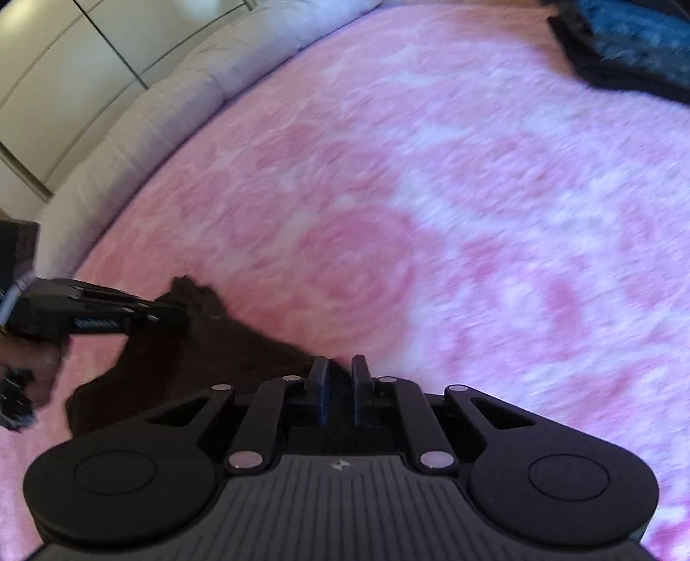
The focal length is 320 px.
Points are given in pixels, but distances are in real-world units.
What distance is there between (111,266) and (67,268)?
23.6cm

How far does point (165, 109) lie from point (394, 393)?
76.7 centimetres

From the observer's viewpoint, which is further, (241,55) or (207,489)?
(241,55)

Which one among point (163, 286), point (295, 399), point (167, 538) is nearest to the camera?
point (167, 538)

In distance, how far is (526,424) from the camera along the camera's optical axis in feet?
0.228

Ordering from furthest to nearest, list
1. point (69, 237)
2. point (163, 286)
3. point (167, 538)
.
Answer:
point (69, 237) > point (163, 286) > point (167, 538)

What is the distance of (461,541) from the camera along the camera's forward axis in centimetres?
3.6

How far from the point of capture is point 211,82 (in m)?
0.570

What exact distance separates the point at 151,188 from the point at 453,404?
0.699 m

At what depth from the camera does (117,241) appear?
528 millimetres

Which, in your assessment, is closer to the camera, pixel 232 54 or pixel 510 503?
pixel 510 503

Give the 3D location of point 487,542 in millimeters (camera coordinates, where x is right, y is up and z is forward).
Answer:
(23, -38, 35)

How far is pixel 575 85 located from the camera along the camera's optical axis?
0.278m

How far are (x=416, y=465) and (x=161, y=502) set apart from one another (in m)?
0.048

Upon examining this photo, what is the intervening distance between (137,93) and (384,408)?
84.19 inches

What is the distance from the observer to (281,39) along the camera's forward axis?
579 mm

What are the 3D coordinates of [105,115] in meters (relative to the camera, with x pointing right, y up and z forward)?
(-1.374, 1.064, 1.291)

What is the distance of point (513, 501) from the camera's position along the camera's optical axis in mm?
42

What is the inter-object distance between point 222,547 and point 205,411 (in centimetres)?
4.5

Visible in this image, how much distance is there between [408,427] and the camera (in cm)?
7.0

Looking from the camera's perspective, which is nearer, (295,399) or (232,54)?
(295,399)

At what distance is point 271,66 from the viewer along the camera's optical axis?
61.2cm

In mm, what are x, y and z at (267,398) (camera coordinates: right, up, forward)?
(-20, -28, 86)
